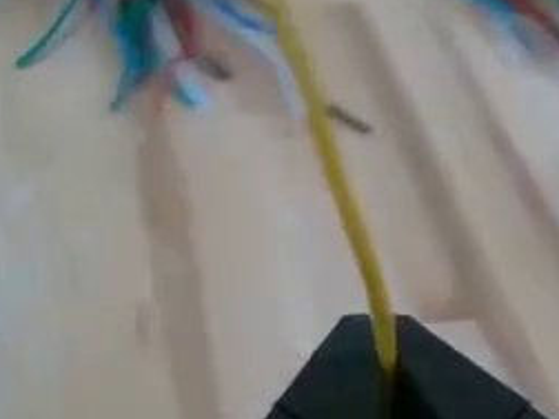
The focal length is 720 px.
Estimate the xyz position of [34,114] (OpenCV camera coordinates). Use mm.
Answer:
(-86, -33, 257)

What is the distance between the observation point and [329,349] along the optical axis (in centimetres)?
8.9

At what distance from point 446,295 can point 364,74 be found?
11.8cm

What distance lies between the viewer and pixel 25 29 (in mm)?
282

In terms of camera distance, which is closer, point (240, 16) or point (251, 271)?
point (251, 271)

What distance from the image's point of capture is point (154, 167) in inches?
10.11

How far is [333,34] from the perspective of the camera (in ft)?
1.111

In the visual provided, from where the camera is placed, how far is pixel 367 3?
0.365 meters

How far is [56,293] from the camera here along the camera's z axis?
21.5 centimetres

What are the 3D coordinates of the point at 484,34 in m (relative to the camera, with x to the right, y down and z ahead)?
(0.109, -0.093, 0.378)

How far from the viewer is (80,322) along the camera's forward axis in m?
0.211

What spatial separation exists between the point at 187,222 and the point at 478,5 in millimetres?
236

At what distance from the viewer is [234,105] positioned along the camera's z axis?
0.288 m

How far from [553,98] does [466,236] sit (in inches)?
4.81

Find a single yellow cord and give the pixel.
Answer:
(313, 125)

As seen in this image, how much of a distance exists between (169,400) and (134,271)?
1.74 inches

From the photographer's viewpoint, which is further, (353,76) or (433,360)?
(353,76)

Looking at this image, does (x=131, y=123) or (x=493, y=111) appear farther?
(x=493, y=111)
